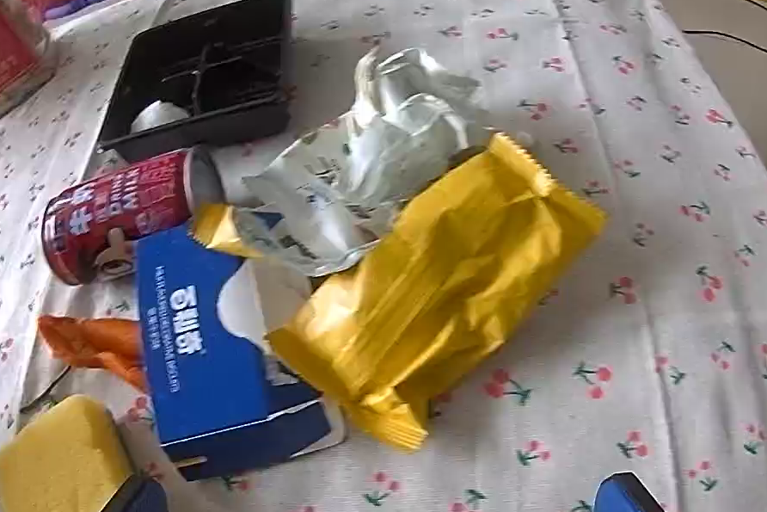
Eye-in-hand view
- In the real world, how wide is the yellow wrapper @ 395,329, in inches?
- The yellow wrapper @ 395,329: about 2.3 in.
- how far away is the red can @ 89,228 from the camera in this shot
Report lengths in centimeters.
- Depth: 21.0 cm.
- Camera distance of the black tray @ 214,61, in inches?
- Estimated at 11.3 in.
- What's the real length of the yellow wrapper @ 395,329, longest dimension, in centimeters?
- About 12.1 cm.
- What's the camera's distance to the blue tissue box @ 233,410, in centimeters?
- The depth is 18.9 cm.
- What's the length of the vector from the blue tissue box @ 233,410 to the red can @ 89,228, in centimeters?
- The distance is about 11.0 cm.
